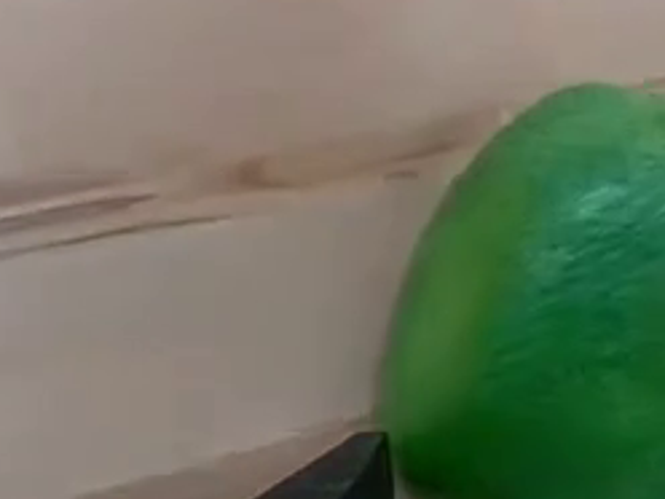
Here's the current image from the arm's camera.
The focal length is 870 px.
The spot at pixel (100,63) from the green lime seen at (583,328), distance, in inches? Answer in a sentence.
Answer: Taking depth into account, the spot at pixel (100,63) and the green lime seen at (583,328) are 2.9 inches apart.
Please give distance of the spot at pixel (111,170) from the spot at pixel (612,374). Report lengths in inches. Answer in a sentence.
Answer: In the real scene, the spot at pixel (111,170) and the spot at pixel (612,374) are separated by 2.9 inches, point to point.
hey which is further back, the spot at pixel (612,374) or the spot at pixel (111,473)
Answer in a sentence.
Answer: Between the spot at pixel (111,473) and the spot at pixel (612,374), the one that lies farther from the camera is the spot at pixel (111,473).
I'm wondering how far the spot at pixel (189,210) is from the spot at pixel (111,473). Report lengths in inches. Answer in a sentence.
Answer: The estimated distance from the spot at pixel (189,210) to the spot at pixel (111,473) is 1.6 inches.
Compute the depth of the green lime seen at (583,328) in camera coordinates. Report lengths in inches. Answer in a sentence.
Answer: From the lens, the green lime seen at (583,328) is about 4.1 inches away.
